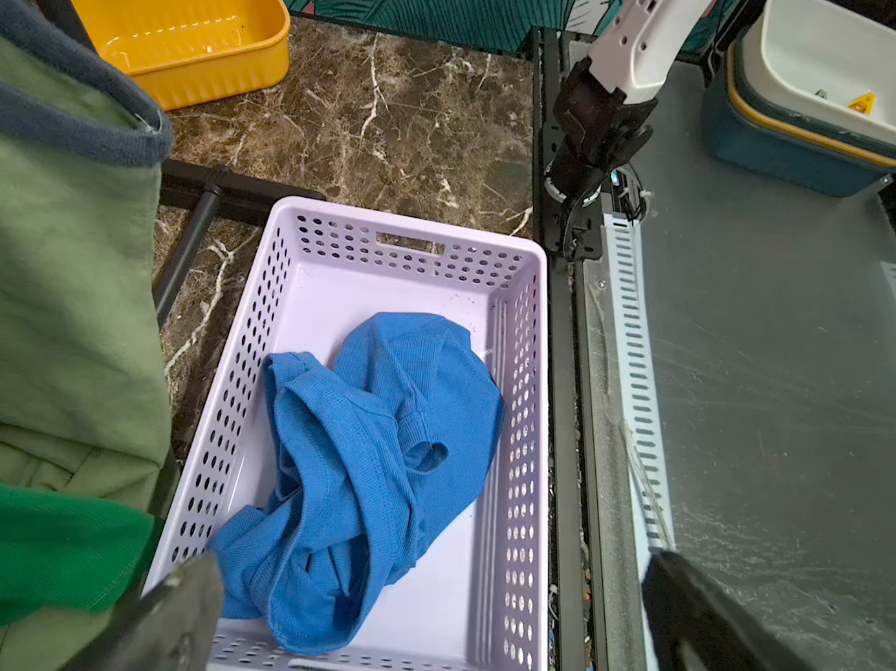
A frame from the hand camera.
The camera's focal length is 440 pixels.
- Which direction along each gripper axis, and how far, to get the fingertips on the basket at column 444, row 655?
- 14 mm to the right, 278 mm down, 130 mm forward
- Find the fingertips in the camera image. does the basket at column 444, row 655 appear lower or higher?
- lower
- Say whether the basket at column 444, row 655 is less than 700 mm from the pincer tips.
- yes
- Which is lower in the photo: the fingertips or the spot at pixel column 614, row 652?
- the spot at pixel column 614, row 652
